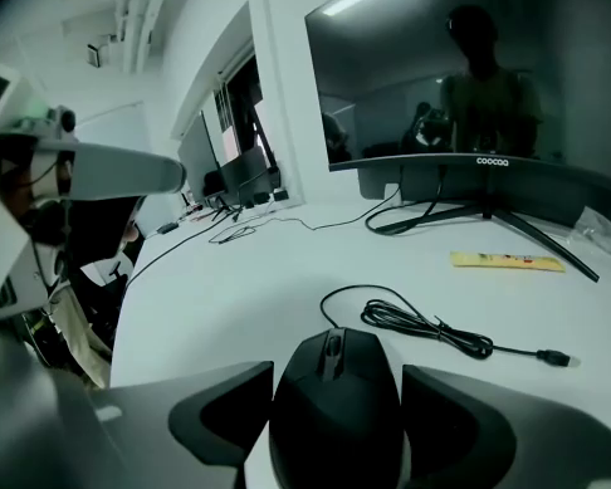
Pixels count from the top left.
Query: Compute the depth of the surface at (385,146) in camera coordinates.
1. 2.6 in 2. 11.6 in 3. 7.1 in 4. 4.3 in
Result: 2
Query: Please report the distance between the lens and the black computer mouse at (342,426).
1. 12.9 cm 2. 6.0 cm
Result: 2
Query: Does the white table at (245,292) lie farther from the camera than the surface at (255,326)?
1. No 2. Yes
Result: 2
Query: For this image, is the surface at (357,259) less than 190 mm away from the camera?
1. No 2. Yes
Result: 1
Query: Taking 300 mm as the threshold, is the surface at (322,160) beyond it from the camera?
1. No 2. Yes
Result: 2
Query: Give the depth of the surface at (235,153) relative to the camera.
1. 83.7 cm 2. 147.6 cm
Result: 2
